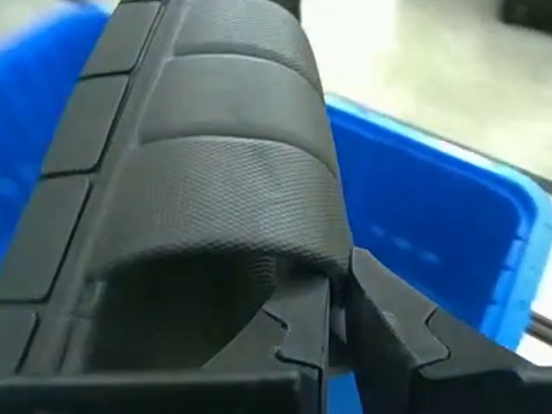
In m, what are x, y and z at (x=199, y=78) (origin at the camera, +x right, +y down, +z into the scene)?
(-0.018, -0.030, 0.109)

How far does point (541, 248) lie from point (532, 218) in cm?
2.5

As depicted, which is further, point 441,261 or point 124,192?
point 441,261

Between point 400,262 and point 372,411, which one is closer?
point 372,411

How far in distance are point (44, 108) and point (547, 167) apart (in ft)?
5.921

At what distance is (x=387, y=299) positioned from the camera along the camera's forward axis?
78 millimetres

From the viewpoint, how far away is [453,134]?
1.868 metres

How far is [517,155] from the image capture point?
178.8 centimetres

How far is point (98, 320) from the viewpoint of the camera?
92 mm

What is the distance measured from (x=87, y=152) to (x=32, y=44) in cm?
46.5

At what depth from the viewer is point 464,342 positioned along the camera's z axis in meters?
0.064

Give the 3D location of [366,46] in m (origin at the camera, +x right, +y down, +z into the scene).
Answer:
(0.446, -0.791, 2.238)

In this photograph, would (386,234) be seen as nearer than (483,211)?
No

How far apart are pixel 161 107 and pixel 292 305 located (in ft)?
0.189

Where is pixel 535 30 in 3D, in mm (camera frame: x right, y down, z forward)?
(1351, -917, 2301)

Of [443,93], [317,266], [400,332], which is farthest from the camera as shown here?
[443,93]

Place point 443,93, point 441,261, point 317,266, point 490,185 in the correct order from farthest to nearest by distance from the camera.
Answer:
1. point 443,93
2. point 441,261
3. point 490,185
4. point 317,266

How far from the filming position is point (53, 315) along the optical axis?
0.290 feet

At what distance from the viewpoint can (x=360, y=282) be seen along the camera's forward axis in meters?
0.087

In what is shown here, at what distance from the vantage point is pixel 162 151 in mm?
100

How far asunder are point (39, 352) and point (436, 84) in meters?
2.195

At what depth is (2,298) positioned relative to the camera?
0.303ft
